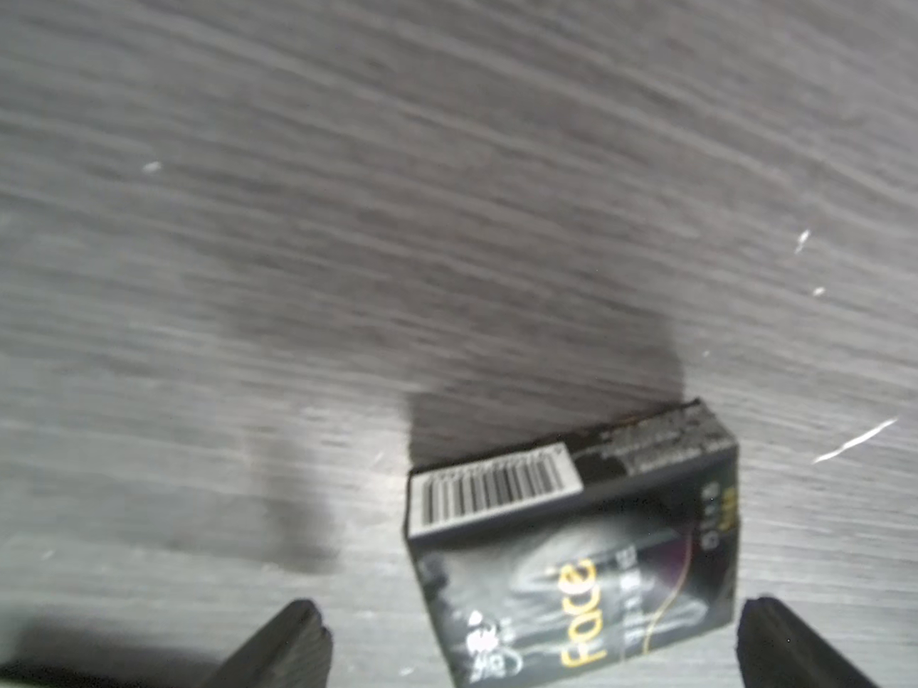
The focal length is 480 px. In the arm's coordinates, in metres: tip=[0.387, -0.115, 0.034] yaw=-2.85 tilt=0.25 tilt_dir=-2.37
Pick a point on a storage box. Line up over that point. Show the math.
Storage box: at (576, 536)
Where the gripper would land: (522, 630)
Offset right in the picture ≈ 0.009 m
Offset up in the picture ≈ 0.024 m
Picture right, in the arm's axes = (cos(yaw), sin(yaw)) = (cos(-2.85), sin(-2.85)) = (-0.958, -0.287)
Picture up, in the arm's axes = (-sin(yaw), cos(yaw)) = (0.287, -0.958)
Move = offset right × picture right + offset up × picture up = 0.009 × (-0.958, -0.287) + 0.024 × (0.287, -0.958) = (-0.002, -0.026) m
New position = tip + move = (0.387, -0.115) + (-0.002, -0.026) = (0.385, -0.141) m
Length of the move = √((-0.002)² + (-0.026)²) = 0.026 m
Lined up before the move (within 0.02 m)? 0.026 ≥ 0.02, so no
